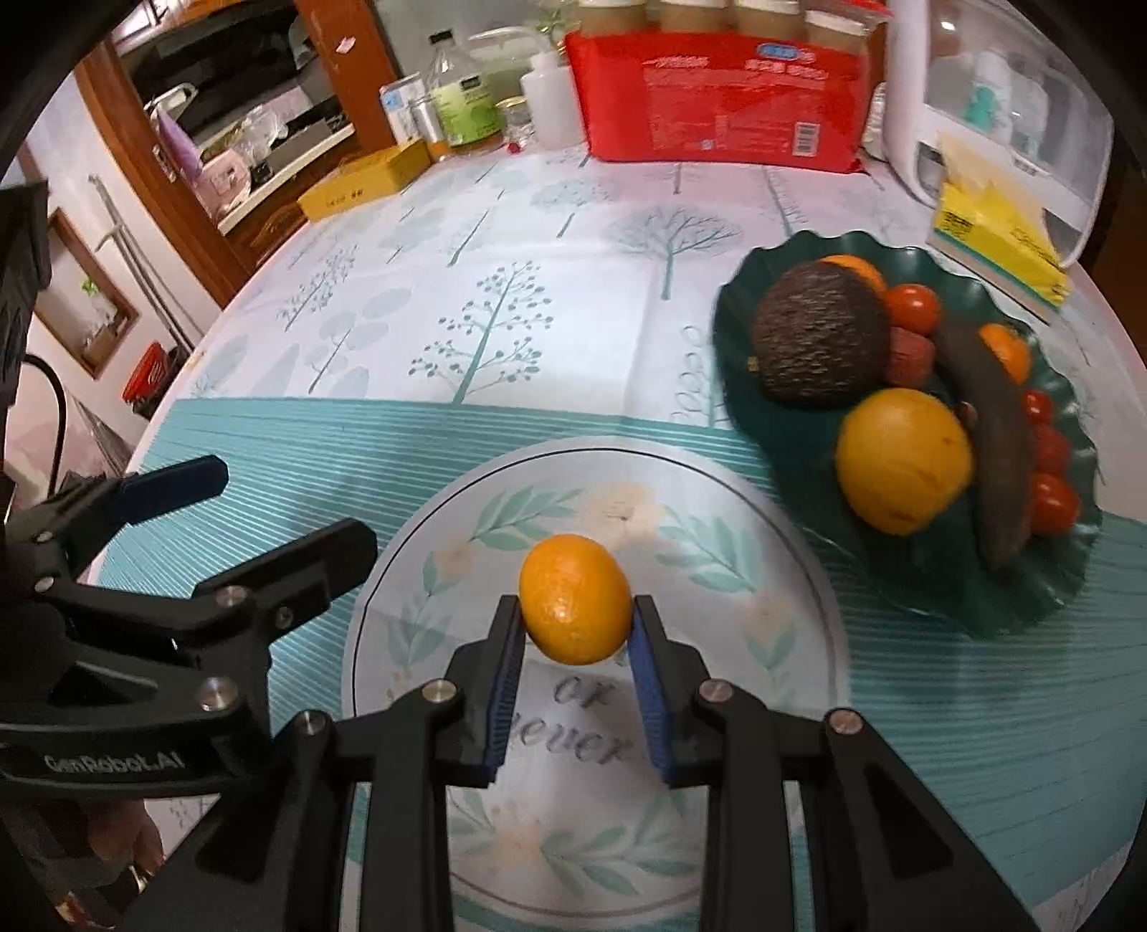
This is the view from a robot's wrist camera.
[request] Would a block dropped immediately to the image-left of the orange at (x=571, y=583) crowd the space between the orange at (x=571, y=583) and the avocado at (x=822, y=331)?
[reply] no
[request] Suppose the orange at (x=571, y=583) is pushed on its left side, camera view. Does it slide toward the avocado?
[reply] yes
